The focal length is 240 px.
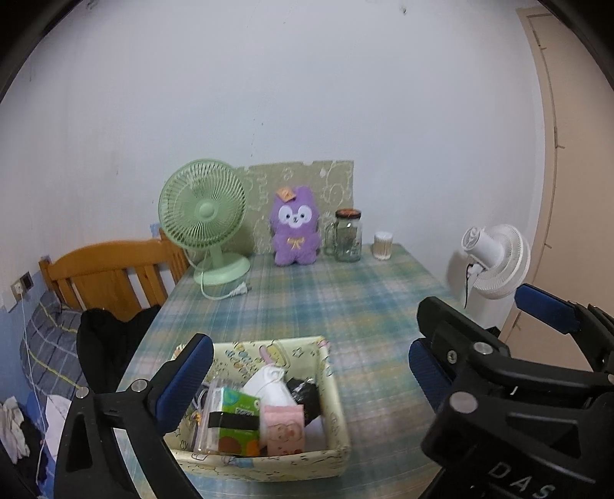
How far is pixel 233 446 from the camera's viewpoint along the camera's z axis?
174mm

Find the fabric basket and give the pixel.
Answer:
(330, 364)

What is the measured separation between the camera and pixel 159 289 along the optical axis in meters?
0.740

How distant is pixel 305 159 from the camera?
640mm

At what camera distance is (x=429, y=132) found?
0.618 metres

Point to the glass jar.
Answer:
[347,236]

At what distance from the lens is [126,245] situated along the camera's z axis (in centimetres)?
64.4

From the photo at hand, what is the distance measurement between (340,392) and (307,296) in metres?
0.257

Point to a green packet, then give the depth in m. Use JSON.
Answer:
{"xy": [237, 422], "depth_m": 0.195}

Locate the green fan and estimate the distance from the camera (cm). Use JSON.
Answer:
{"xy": [203, 214], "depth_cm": 46.7}

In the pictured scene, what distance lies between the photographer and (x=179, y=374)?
7.7 centimetres

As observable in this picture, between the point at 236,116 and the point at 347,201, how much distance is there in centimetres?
42.9

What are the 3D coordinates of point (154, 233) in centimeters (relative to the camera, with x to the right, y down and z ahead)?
(-52.3, -12.0, 66.7)

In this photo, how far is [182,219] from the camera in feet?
1.508

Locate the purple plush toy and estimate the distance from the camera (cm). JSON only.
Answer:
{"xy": [296, 229], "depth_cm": 63.3}

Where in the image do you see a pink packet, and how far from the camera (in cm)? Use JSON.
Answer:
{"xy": [283, 430], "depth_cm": 19.8}

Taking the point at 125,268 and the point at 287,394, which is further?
the point at 125,268

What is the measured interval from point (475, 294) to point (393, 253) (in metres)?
0.668

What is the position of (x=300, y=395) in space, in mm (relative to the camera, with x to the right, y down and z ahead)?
(-11, 151, 253)

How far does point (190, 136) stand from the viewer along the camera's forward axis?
0.557m

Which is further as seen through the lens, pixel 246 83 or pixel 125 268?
pixel 125 268

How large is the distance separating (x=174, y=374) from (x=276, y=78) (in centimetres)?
73.2

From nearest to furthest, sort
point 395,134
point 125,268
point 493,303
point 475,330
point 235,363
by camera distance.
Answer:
1. point 475,330
2. point 235,363
3. point 395,134
4. point 125,268
5. point 493,303
